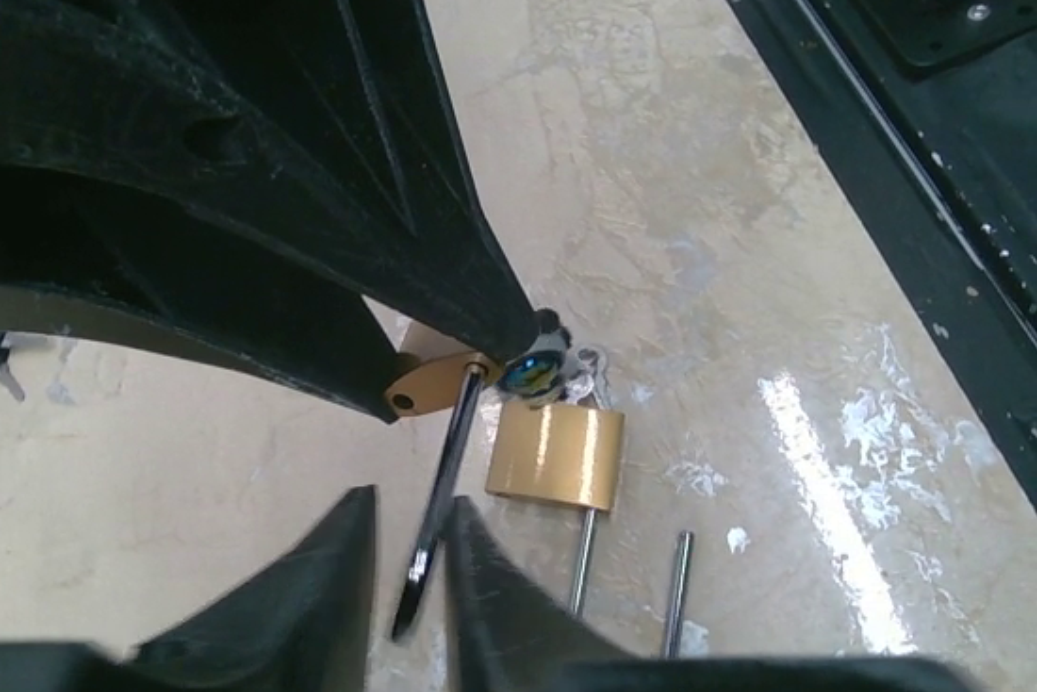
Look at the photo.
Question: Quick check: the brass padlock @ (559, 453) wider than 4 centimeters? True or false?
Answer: true

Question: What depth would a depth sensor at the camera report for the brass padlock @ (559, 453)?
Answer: 32.4 centimeters

